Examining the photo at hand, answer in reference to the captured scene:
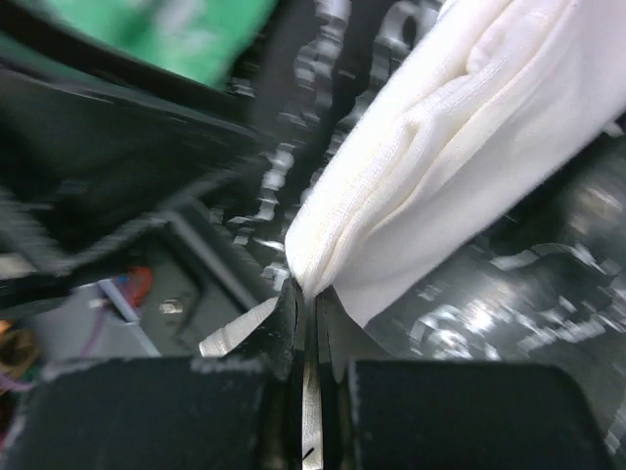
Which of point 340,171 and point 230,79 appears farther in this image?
point 230,79

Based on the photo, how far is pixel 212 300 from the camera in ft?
1.060

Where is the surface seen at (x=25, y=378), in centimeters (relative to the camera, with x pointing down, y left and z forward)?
(19.1, 40.0, 52.0)

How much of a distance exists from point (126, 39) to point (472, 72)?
0.245 m

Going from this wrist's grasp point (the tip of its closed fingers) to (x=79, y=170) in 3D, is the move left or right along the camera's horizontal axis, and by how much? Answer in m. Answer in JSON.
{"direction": "left", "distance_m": 0.075}

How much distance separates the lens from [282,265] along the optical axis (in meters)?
0.278

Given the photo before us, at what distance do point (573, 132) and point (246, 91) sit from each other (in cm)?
19.9

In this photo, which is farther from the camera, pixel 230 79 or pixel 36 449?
pixel 230 79

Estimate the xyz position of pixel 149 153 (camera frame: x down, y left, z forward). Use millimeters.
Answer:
(-29, 57, 130)

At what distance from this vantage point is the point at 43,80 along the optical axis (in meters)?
0.106

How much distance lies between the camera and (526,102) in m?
0.123

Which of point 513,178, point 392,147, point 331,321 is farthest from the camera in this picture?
point 513,178

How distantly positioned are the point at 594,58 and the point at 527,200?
7.0 cm

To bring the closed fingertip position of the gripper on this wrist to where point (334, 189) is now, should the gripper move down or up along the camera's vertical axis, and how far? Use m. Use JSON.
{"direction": "up", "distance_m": 0.036}

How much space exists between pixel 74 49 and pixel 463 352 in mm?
233

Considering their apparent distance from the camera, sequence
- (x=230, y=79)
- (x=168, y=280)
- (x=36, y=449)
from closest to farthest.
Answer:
(x=36, y=449) → (x=230, y=79) → (x=168, y=280)

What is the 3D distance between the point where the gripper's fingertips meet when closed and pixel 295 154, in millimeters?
129

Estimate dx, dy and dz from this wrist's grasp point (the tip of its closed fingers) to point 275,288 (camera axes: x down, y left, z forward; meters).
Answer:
(0.017, 0.029, 0.136)

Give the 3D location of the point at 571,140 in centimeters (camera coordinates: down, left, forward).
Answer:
(-3.8, -9.8, 14.5)

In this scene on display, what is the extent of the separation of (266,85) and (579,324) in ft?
0.746

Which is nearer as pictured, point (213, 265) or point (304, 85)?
point (304, 85)

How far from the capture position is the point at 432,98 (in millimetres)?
118

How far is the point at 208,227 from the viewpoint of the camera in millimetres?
311

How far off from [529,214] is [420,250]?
0.078 m

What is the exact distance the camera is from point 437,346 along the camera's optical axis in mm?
226

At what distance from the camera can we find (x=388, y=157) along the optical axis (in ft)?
0.402

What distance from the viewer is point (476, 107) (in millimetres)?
118
